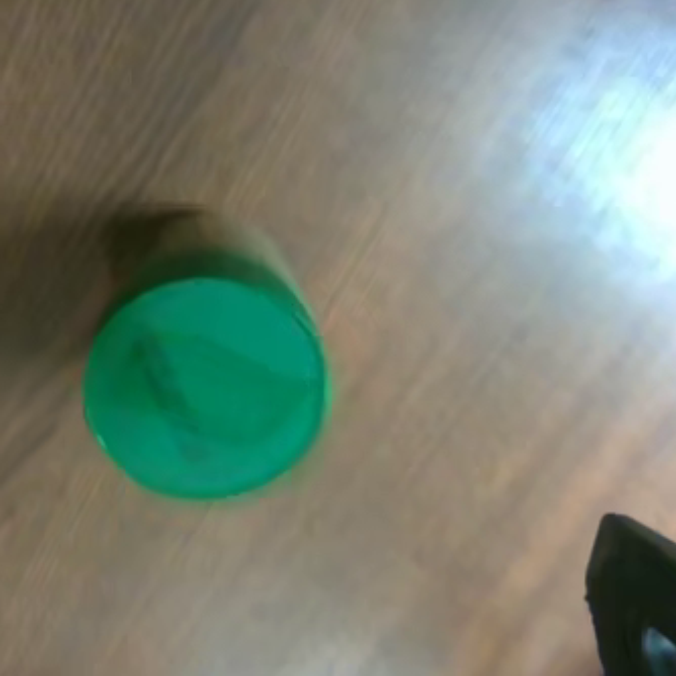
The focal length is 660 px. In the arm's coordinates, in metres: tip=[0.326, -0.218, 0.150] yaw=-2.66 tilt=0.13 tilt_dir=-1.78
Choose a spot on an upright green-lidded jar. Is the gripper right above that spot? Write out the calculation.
Upright green-lidded jar: at (203, 391)
Going straight down, the gripper lands at: (228, 349)
Gap right in the image ≈ -0.006 m
Gap up in the image ≈ -0.012 m
Image right, in the arm's axes = (cos(yaw), sin(yaw)) = (cos(-2.66), sin(-2.66)) = (-0.886, -0.463)
Image up, in the arm's axes = (-sin(yaw), cos(yaw)) = (0.463, -0.886)
Move = gap right × image right + gap up × image up = -0.006 × (-0.886, -0.463) + (-0.012) × (0.463, -0.886) = (0.000, 0.013) m
New position = tip + move = (0.326, -0.218) + (0.000, 0.013) = (0.326, -0.205) m
Distance to move = √(0.000² + 0.013²) = 0.013 m
Lined up (within 0.02 m)? 0.013 < 0.02, so yes
